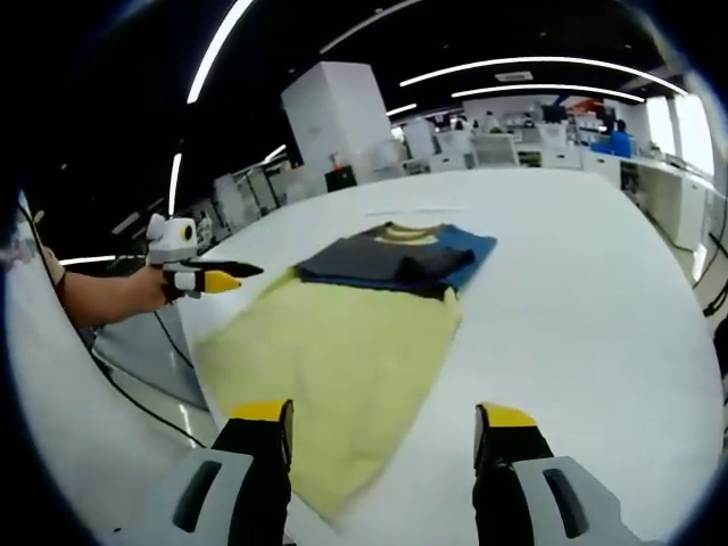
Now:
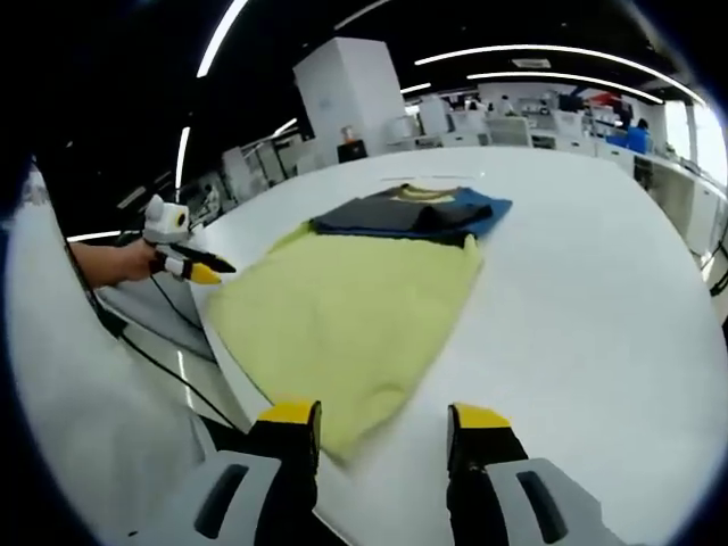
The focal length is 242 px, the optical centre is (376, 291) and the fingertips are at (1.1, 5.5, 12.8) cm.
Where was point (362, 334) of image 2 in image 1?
[343, 399]
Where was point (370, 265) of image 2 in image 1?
[351, 322]
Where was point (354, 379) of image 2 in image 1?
[336, 443]
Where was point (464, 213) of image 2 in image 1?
[444, 261]
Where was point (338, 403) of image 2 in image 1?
[321, 465]
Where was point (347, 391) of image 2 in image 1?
[330, 455]
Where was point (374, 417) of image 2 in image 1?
[355, 481]
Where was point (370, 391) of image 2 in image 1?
[351, 455]
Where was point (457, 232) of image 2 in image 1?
[437, 284]
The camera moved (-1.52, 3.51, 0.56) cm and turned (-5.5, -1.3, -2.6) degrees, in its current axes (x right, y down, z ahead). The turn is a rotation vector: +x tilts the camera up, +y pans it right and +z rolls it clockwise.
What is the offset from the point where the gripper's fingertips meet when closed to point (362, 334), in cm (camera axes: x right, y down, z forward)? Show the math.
Same point in image 1: (343, 399)
Lens distortion: too large to triangulate
Depth by eye ~ 18.1 cm
Right of the camera = (x - centre x) * depth / focal length = (362 - 376) * 18.1 / 242 = -1.0 cm
Down from the camera = (y - centre y) * depth / focal length = (334 - 291) * 18.1 / 242 = 3.2 cm
From the fingertips = (right, down, depth) - fingertips = (-1.0, 3.2, 18.1) - (1.1, 5.5, 12.8) = (-2.1, -2.3, 5.3) cm
Between the fingers? no
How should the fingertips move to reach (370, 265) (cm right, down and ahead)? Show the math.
Same point in image 1: (351, 322)
Lens distortion: small
With the camera's turn undone = (351, 322) rotated by (5.5, 1.3, 2.6) degrees = (356, 298)
Shift in y = 298 - 265 = 33 px
Pixels from centre = 298 - 291 = 7 px
Depth = (focal length * move down - pixels from centre * move ahead) / shift = (242 * 3.51 - 7 * 0.56) / 33 = (849.42 - 3.92) / 33 = 845.5 / 33 = 25.6 cm
Right of the camera = (x - centre x) * depth / focal length = (370 - 376) * 25.6 / 242 = -0.6 cm
Down from the camera = (y - centre y) * depth / focal length = (265 - 291) * 25.6 / 242 = -2.8 cm
From the fingertips = (right, down, depth) - fingertips = (-0.6, -2.8, 25.6) - (1.1, 5.5, 12.8) = (-1.7, -8.3, 12.8) cm
Between the fingers? no
